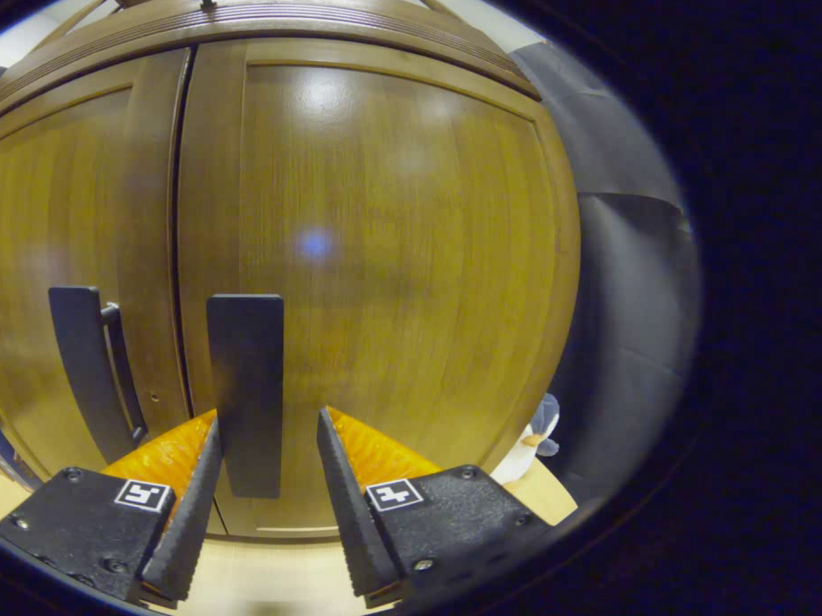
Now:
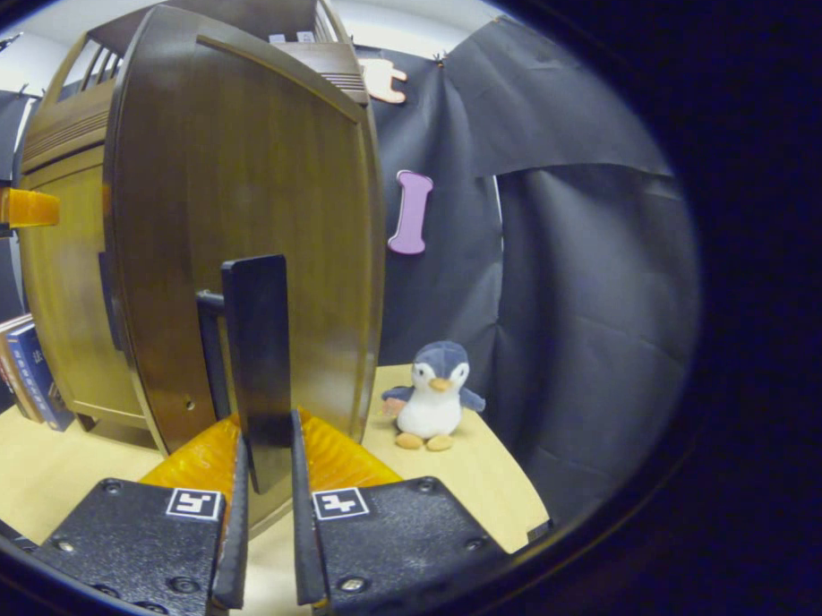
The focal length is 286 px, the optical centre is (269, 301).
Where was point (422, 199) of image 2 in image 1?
hidden
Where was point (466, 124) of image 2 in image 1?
hidden
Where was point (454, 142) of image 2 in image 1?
hidden
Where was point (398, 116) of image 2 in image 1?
hidden
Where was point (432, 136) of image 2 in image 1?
hidden
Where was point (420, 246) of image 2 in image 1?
hidden
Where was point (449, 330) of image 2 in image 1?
hidden
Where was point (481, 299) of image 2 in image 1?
hidden
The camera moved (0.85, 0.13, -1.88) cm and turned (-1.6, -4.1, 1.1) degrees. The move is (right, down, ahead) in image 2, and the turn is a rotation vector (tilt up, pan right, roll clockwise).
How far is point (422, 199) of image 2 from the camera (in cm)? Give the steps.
Match in image 1: hidden, so can't triangulate
Estimated depth ≈ 77.9 cm
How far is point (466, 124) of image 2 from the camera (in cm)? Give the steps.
Match in image 1: hidden, so can't triangulate
Estimated depth ≈ 66.9 cm
